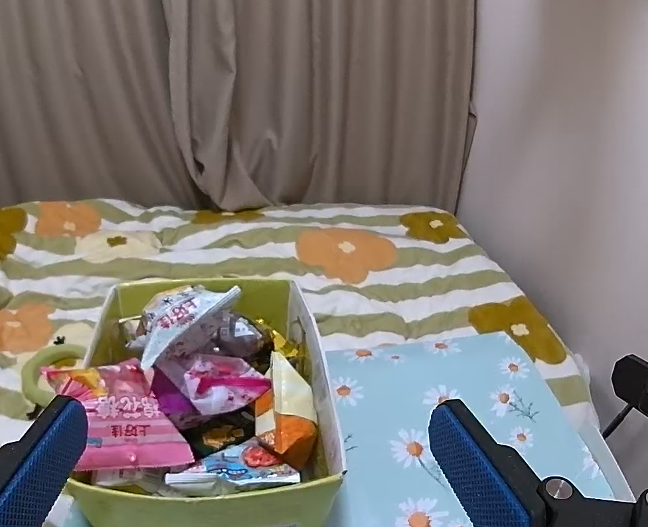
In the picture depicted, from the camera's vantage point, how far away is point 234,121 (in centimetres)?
131.3

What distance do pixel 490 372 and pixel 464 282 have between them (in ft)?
1.833

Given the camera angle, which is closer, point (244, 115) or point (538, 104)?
point (538, 104)

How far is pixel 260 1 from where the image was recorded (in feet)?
3.804

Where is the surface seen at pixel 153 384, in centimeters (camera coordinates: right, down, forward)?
(-16.9, 12.1, 37.2)

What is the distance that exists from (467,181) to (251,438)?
1.459 m

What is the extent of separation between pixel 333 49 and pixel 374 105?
0.266 meters

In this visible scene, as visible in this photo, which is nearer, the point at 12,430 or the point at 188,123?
the point at 12,430

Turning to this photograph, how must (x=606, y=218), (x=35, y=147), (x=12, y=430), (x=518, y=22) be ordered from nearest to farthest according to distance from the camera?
(x=12, y=430) → (x=606, y=218) → (x=518, y=22) → (x=35, y=147)

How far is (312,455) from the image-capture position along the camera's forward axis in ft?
1.228

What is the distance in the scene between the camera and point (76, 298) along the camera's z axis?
94.4 cm

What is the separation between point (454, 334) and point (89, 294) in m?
0.942

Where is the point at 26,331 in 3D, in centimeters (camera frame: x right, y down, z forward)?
(-72.8, 16.4, 80.6)

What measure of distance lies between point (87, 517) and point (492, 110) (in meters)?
1.580

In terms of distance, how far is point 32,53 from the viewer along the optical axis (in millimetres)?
1037

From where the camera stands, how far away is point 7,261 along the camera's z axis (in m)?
0.945

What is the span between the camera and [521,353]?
63.1 centimetres

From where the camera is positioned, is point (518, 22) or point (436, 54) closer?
point (518, 22)

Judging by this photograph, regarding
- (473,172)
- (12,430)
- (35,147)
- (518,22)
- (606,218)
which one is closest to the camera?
(12,430)

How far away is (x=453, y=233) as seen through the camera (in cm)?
135.8

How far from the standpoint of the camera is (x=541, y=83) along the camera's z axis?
1064 millimetres

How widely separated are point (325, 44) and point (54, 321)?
124.6 cm

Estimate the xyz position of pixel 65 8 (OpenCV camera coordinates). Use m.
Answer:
(-0.832, -0.901, 0.989)
